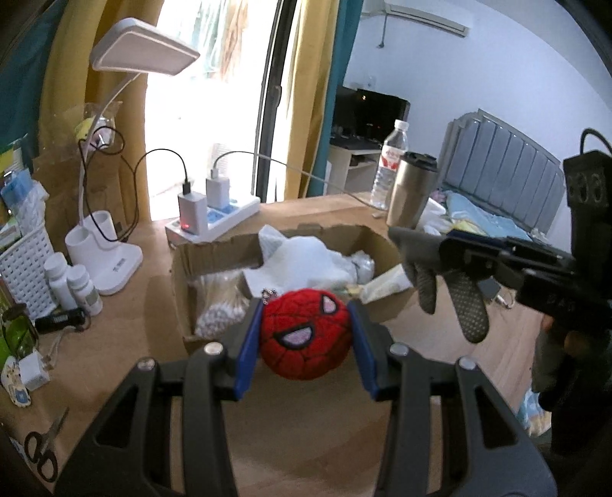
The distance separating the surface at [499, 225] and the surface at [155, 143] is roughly 2.80 meters.
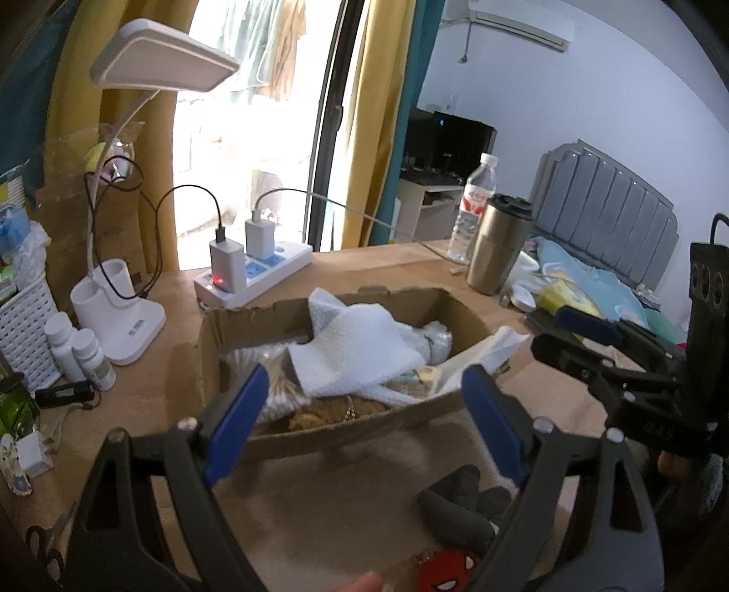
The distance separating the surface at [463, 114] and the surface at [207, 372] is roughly 2.23 meters.
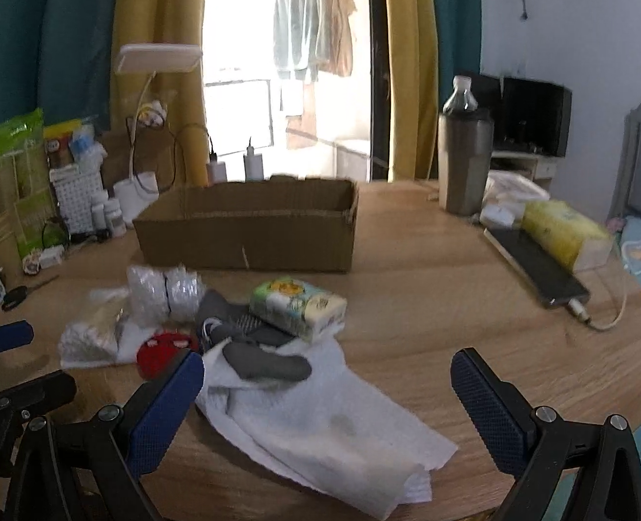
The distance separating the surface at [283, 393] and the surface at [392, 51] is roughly 1.12 meters.
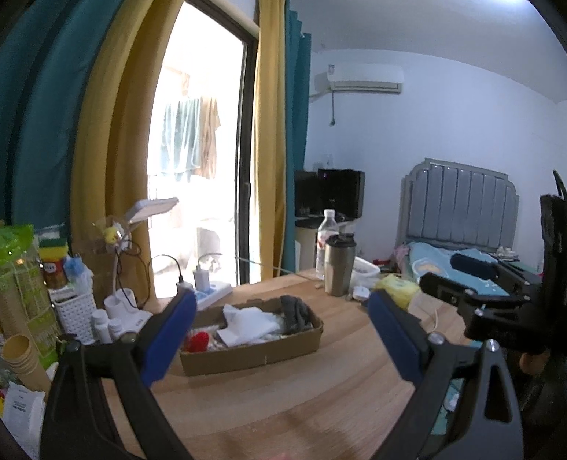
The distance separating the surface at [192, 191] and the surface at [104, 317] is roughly 1.59 meters.
